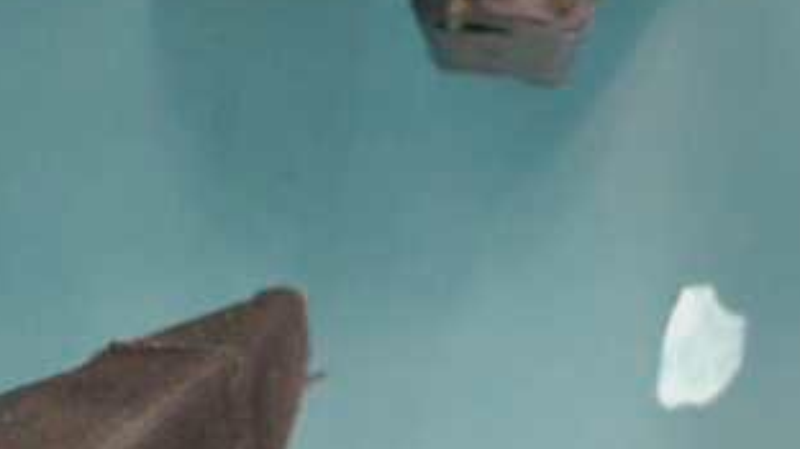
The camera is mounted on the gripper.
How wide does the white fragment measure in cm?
I'd estimate 1.3 cm.

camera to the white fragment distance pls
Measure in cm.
Approximately 25.0 cm.

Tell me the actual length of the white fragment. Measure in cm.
Maybe 1.8 cm.

